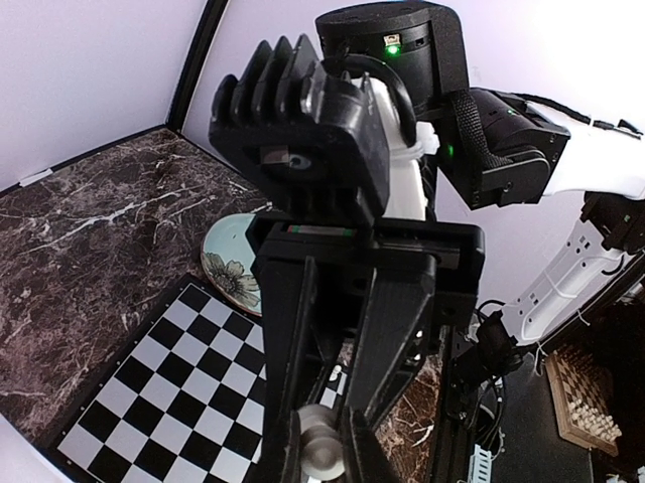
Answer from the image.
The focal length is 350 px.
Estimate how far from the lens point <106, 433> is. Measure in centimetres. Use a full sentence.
The z-distance from the camera to point <106, 433> is 24 cm.

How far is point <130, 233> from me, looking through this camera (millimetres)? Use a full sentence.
The z-distance from the camera to point <130, 233> is 439 mm.

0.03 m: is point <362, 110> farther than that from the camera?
yes

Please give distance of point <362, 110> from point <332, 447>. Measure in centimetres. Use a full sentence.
Point <332, 447> lies at a distance from point <362, 110> of about 8 cm.

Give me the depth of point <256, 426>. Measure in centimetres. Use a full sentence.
Point <256, 426> has a depth from the camera of 32 cm.

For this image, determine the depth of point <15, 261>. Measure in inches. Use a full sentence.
The camera sees point <15, 261> at a depth of 12 in.

